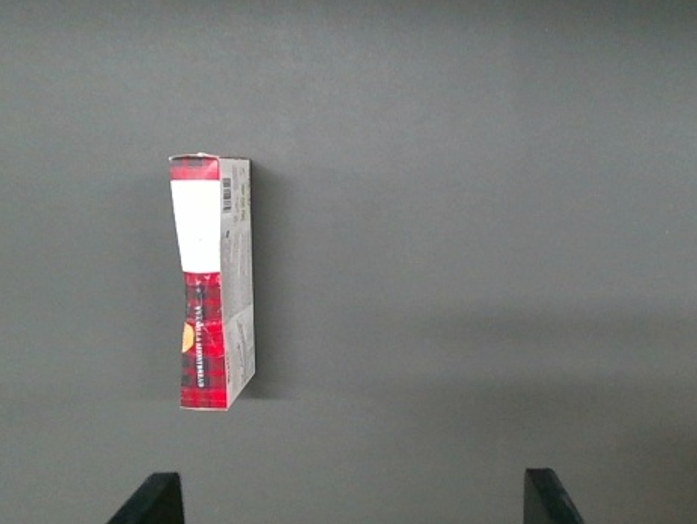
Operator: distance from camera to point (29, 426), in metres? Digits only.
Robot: 0.588
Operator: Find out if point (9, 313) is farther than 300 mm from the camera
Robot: Yes
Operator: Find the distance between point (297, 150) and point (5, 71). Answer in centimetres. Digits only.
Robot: 26.0
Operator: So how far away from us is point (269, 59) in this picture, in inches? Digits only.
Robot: 20.3
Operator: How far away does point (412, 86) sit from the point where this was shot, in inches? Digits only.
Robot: 20.1
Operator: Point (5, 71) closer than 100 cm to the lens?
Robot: Yes
